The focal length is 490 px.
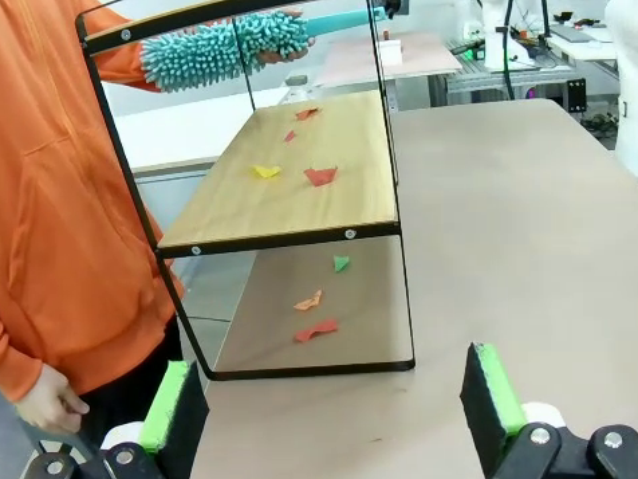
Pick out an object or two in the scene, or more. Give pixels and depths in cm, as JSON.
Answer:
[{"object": "shelf", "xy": [294, 172], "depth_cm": 47.2}]

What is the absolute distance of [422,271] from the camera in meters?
0.571

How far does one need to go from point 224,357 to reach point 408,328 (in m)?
0.194

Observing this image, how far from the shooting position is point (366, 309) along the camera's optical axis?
53.0cm

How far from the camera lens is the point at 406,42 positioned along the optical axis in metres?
2.293

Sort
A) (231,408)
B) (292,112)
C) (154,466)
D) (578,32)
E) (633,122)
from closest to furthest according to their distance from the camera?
(154,466)
(231,408)
(292,112)
(633,122)
(578,32)

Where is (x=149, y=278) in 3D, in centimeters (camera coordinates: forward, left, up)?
(68.8, 25.0, -5.9)

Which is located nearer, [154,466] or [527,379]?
[154,466]

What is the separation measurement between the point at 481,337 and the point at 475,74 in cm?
166.4

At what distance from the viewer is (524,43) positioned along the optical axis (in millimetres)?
2031

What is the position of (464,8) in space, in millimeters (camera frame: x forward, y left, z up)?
(2450, -837, 1289)

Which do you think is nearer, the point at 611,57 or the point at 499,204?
the point at 499,204

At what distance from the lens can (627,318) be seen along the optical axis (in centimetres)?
43.1

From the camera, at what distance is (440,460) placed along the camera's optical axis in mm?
352

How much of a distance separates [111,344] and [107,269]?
0.372ft

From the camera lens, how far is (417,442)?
1.220 ft

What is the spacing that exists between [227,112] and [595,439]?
1456mm

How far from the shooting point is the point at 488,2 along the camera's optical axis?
5.806ft
